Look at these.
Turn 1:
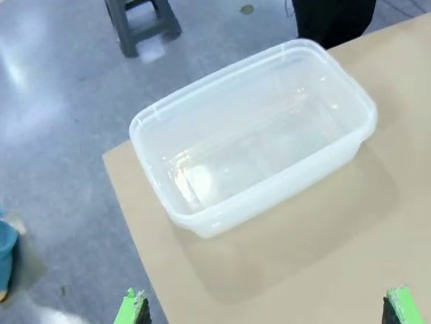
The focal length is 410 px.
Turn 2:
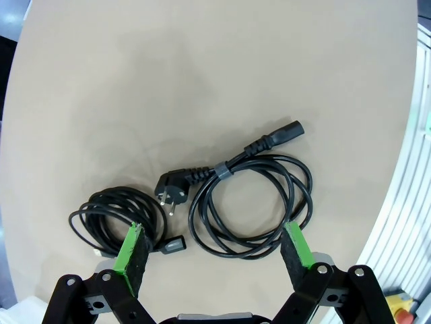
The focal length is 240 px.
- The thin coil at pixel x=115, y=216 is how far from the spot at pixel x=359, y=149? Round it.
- About 29 cm.
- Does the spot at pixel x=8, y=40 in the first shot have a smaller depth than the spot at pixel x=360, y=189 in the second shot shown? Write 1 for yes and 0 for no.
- 0
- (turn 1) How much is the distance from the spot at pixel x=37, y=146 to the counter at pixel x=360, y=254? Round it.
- About 182 cm.
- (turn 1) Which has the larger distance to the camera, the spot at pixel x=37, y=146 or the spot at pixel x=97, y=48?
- The spot at pixel x=97, y=48.
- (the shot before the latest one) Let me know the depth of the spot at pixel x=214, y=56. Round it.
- About 208 cm.
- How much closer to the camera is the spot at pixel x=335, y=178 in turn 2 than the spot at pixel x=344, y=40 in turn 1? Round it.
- 82 cm.
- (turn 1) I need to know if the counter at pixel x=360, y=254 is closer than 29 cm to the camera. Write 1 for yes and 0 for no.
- 0
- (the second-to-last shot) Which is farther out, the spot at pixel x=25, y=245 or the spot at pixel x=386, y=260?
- The spot at pixel x=25, y=245.
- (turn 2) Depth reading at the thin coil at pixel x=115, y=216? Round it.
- About 25 cm.
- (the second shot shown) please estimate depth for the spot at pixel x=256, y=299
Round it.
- About 30 cm.
